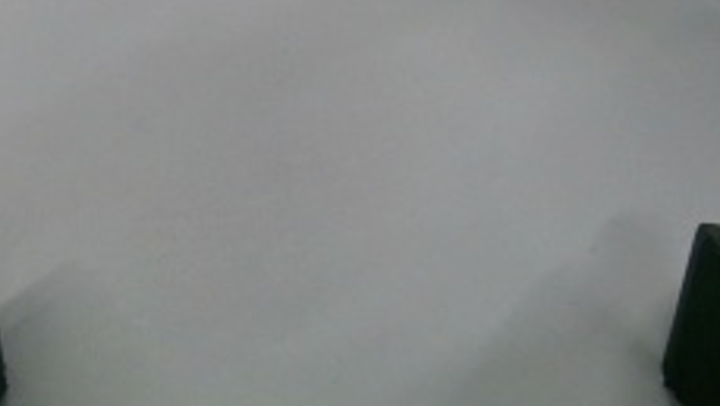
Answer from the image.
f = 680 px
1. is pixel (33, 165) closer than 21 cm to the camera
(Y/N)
Y
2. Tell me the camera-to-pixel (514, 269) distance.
roughly 11.9 cm
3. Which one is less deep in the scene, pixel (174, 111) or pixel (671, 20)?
pixel (174, 111)
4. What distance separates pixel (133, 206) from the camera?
roughly 11.7 cm
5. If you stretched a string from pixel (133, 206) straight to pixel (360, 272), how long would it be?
roughly 4.1 cm
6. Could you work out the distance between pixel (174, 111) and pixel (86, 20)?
roughly 2.9 cm
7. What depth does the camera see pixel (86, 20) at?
roughly 13.4 cm
